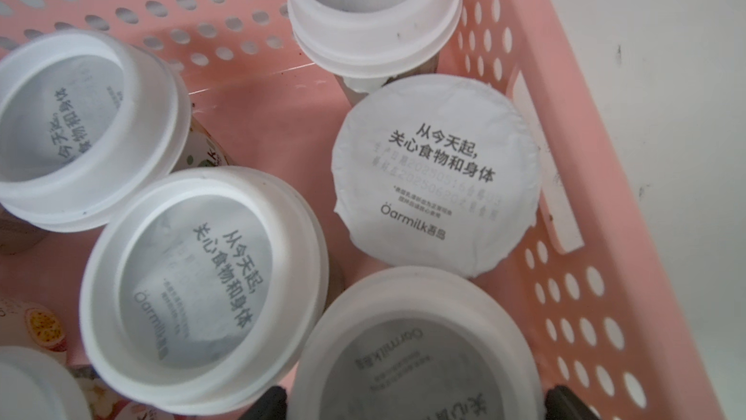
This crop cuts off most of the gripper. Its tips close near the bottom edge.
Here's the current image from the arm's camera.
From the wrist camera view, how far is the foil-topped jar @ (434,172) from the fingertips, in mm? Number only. 68
